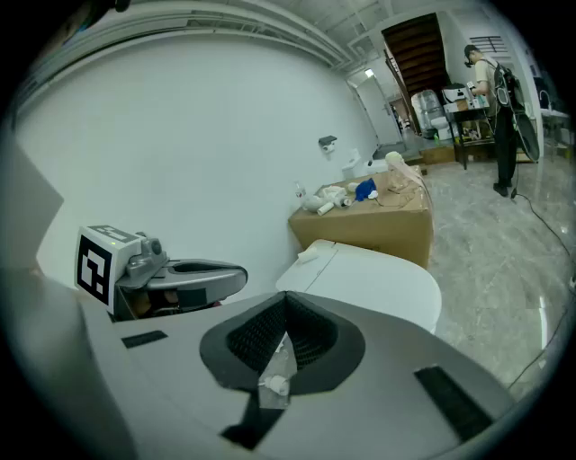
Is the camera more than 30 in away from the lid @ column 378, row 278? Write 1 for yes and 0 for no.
0
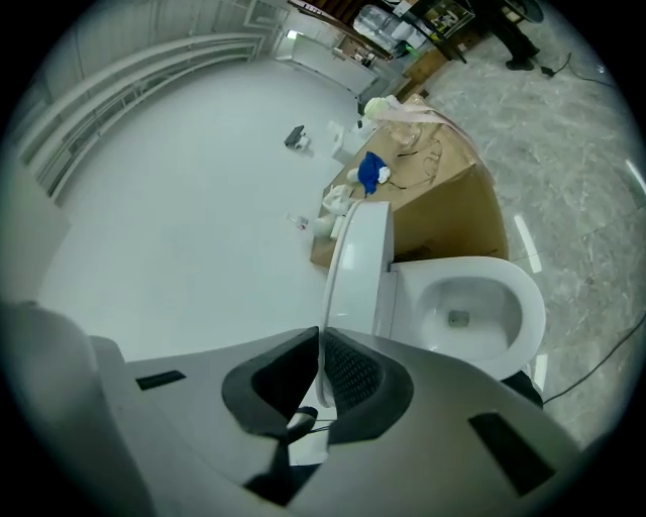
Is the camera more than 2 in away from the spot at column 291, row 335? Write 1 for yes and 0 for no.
1
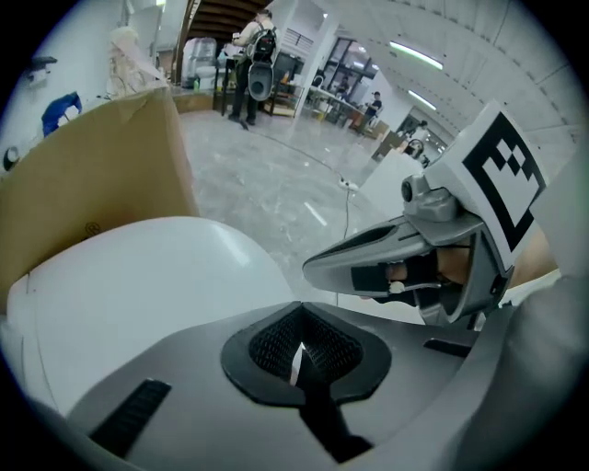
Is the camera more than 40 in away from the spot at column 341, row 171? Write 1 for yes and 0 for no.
1
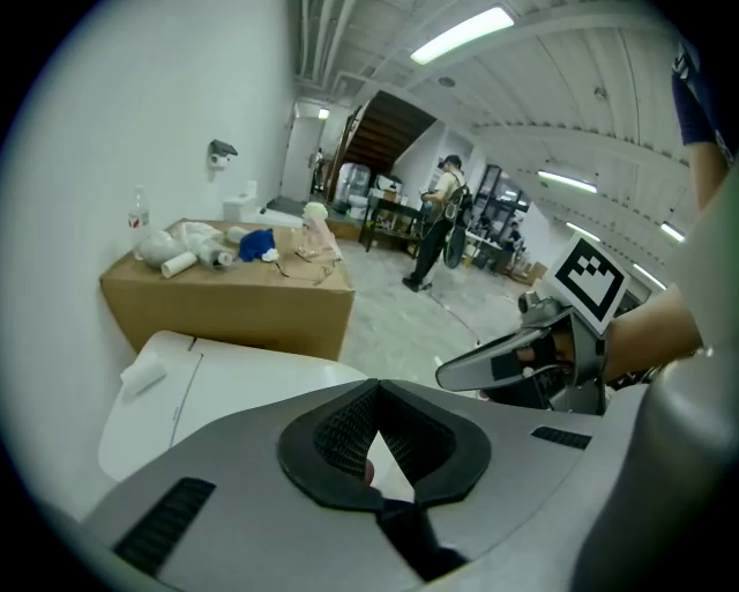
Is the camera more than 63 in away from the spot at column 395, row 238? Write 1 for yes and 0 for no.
1
